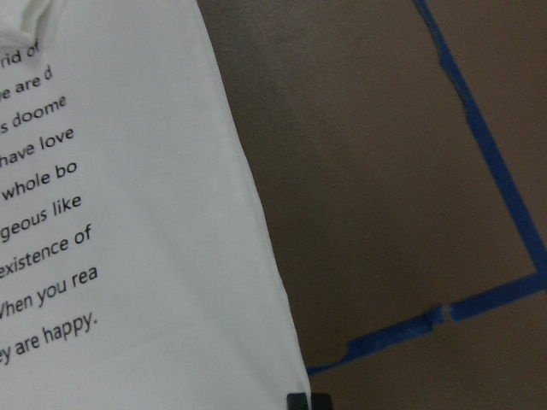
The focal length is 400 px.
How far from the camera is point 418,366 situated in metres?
0.21

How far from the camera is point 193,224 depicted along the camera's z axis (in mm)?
227

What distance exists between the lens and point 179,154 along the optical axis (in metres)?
0.24

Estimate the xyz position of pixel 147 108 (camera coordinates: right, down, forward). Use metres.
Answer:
(-0.079, -0.060, 0.246)

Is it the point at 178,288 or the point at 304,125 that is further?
the point at 304,125

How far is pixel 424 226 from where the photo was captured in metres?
0.23

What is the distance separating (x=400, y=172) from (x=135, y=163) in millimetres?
157

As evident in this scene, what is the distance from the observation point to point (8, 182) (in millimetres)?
240

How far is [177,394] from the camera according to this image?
211 millimetres

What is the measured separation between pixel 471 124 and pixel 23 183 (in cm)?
27.2

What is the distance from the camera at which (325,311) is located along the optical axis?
0.22m

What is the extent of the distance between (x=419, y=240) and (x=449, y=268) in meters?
0.02

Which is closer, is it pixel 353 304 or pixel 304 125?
pixel 353 304

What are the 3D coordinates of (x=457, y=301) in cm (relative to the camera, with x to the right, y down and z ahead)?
(10.0, 5.3, 21.6)

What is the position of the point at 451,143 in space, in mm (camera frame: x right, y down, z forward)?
(105, -36, 233)

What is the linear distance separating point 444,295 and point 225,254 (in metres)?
0.12

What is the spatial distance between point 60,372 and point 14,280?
6.0cm

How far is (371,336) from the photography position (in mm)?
215

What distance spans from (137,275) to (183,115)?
99 mm

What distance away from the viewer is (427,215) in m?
0.23

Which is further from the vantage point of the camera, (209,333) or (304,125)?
(304,125)
